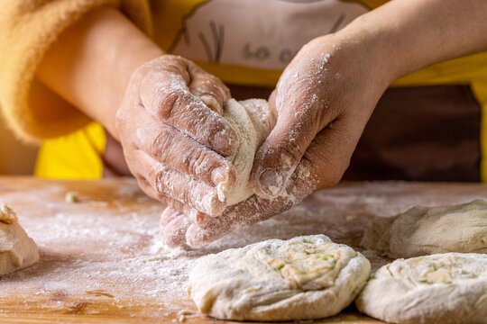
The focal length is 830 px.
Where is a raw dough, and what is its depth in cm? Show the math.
Location: (280, 280)
Edge pixels: (188, 289), (370, 271)
Size in pixels = √((370 − 188)² + (289 − 271)²) = 183 px
True size ≈ 14.0 cm
Distance from the camera = focal length × true size ÷ size in pixels = 830 × 14.0 ÷ 183 = 63.5 cm
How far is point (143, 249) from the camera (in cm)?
79.5
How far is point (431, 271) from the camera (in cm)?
64.3
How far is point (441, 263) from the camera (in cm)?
65.4
